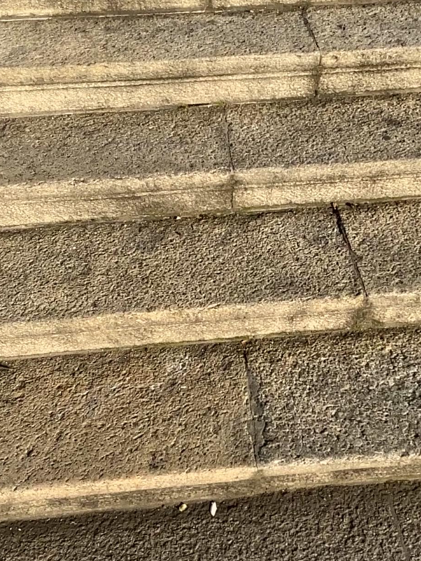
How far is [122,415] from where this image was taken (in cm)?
146

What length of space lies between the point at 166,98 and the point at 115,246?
44cm

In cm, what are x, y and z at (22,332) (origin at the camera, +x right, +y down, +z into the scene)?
(-39, 11, 153)

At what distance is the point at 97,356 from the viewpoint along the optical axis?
5.26ft

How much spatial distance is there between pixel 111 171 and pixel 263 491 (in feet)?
2.56

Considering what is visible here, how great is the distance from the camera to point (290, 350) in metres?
1.59

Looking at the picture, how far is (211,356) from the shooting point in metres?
1.59

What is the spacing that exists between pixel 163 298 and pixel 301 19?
93 centimetres

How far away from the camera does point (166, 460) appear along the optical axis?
139 centimetres

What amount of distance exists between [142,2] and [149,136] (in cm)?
47

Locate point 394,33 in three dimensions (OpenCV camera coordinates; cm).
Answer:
(48, -65, 188)

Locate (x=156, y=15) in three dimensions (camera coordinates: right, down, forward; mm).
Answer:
(-149, -733, 2021)

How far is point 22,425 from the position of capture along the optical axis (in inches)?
57.5

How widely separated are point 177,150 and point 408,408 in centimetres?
80

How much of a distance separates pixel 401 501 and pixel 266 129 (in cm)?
92

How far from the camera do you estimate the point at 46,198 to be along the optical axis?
5.53 ft

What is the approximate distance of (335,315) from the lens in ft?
5.05

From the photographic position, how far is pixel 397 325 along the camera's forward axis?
5.22 ft
